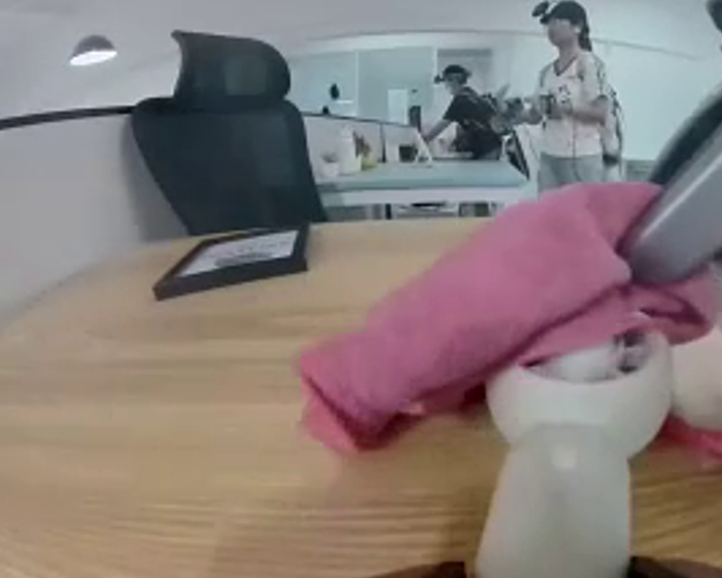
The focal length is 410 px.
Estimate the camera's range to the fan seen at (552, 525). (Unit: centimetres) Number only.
8.3

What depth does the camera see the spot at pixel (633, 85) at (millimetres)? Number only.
4227

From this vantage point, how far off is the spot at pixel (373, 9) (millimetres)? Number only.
4796

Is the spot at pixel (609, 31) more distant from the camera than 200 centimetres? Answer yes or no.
yes

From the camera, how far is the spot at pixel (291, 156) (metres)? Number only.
1.187

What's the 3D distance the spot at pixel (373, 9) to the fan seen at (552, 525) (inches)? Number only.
227.7

